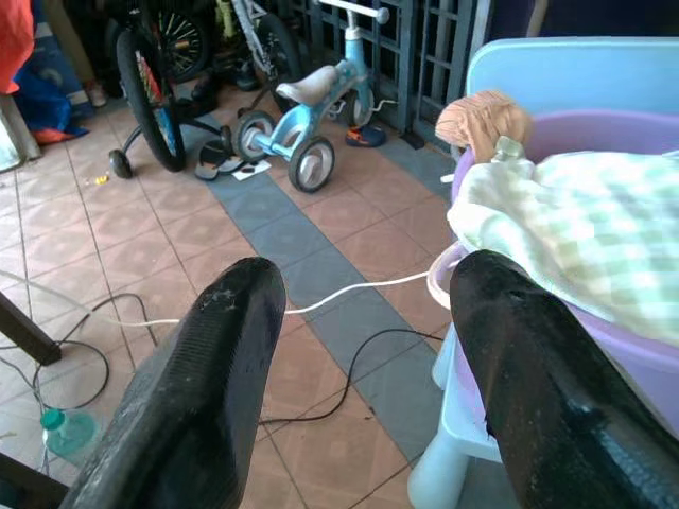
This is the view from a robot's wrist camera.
Q: Estimate how far from the lens the point at (321, 194) is. Reply in plain English.
A: The distance from the camera to the point at (321, 194) comes out to 4.4 feet.
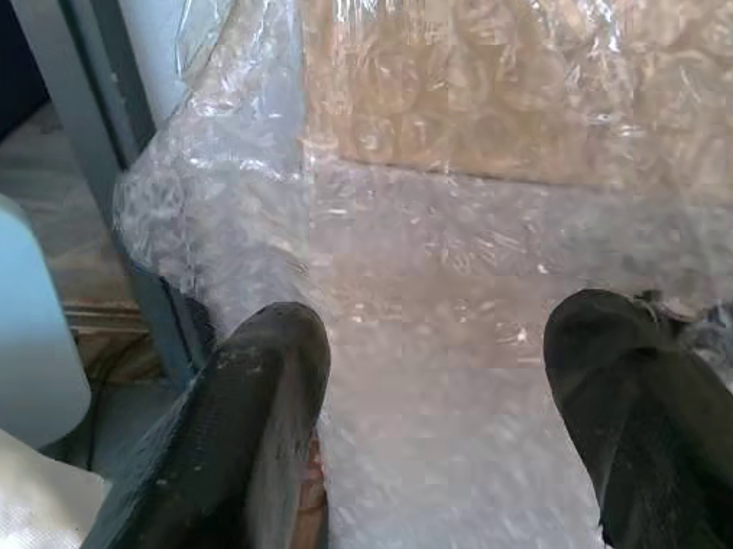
Q: Estimate how far from the lens the point at (646, 314) is. Reply in plain English.
A: The distance from the camera to the point at (646, 314) comes out to 0.3 feet.
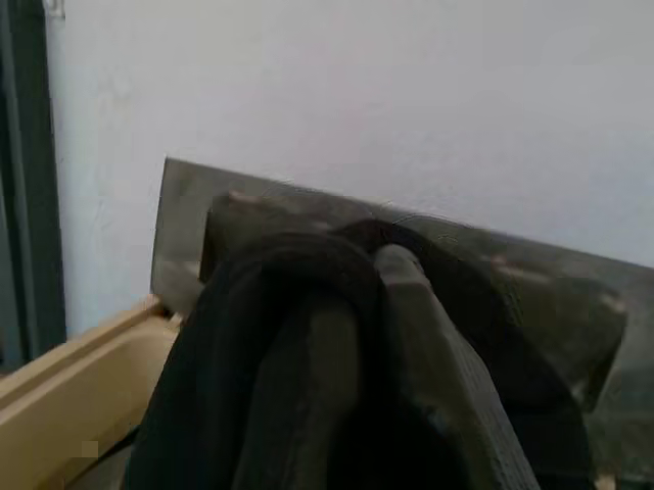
Q: Estimate how far from the lens the point at (506, 178) is. Reply in plain English.
A: The distance from the camera to the point at (506, 178) comes out to 1.3 feet.
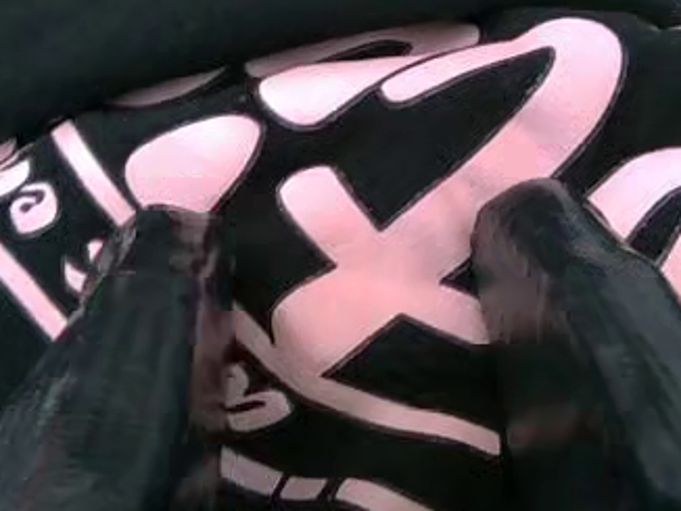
Q: Estimate how far from the lens the point at (297, 94) is. Reply in plain English.
A: The distance from the camera to the point at (297, 94) comes out to 0.3 feet.
